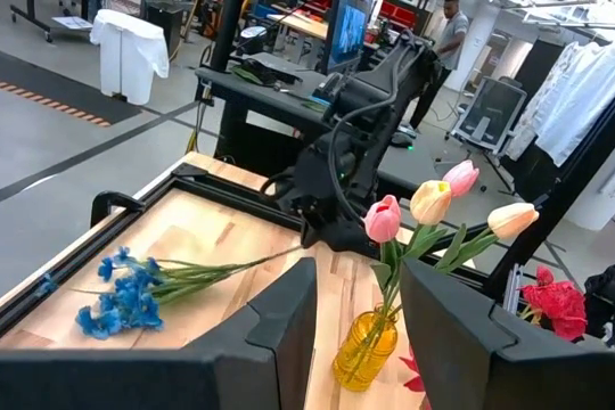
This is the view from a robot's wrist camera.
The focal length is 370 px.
- Determine whether the pink tulip located at (x=383, y=218) is narrower than 3 in. Return a boolean.
- true
- Work out whether the leaf located at (x=383, y=271) or the yellow vase is the more distant one.
- the yellow vase
- How much jaw opening does the yellow vase require?
- 2.3 in
